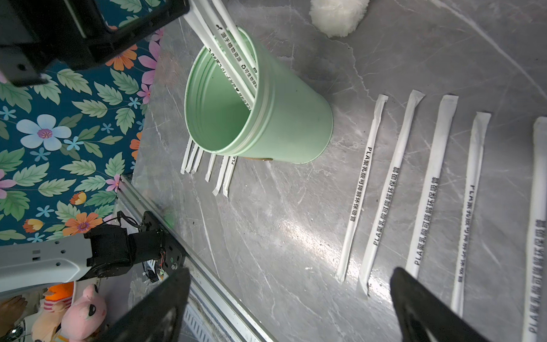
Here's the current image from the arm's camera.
Input: For this image, determine the depth of the container at pixel (285, 124). Give it in cm.
Output: 20
Input: depth of the spot at (192, 303)
Give it in cm.
Output: 44
Input: Range to the spot at (226, 168), in cm?
Output: 40
Input: Is the spot at (221, 253) less than 70 cm away from where the picture was taken?
Output: Yes.
Input: Say the depth of the spot at (487, 98). Give it in cm.
Output: 19
